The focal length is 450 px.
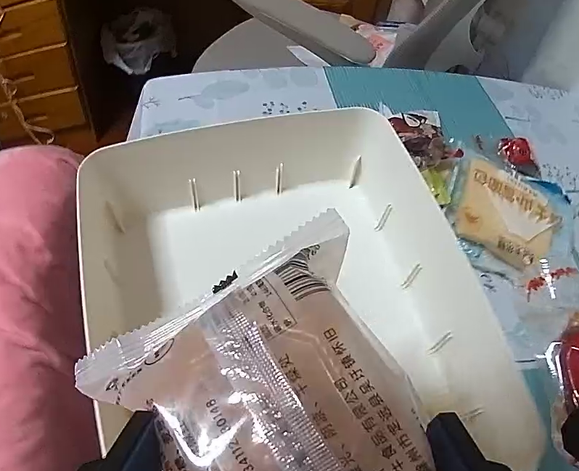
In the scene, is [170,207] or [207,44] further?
[207,44]

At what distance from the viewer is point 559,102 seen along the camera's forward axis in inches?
23.45

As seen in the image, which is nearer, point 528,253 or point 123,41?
point 528,253

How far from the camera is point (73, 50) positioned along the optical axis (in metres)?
1.08

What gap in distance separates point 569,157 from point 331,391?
57.7cm

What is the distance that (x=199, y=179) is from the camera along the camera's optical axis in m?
0.37

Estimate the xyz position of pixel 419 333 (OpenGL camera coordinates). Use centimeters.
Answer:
(10.4, -7.7, -34.2)

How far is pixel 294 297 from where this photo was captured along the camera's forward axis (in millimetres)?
117

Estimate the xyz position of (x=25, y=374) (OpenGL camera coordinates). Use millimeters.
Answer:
(-304, -148, -431)

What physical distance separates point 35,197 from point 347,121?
0.43m

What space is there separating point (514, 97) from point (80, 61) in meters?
1.13

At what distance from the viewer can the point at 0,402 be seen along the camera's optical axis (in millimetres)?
395

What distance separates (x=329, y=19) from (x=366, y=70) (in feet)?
0.32

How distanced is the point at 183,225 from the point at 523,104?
50.2 cm

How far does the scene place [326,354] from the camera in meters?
0.11

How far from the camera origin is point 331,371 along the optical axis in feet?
0.34

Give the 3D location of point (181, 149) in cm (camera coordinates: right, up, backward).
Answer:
(-8.4, 6.9, -34.2)

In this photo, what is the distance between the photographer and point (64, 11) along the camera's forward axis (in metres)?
0.96

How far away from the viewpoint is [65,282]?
0.53 metres

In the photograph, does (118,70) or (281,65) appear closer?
(281,65)

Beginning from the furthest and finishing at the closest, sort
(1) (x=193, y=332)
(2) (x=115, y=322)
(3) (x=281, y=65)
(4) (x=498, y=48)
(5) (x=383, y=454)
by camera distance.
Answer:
(3) (x=281, y=65) > (4) (x=498, y=48) > (2) (x=115, y=322) > (1) (x=193, y=332) > (5) (x=383, y=454)

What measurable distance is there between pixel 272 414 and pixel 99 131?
1.44 m

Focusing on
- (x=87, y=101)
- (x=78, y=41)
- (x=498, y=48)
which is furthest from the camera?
(x=87, y=101)
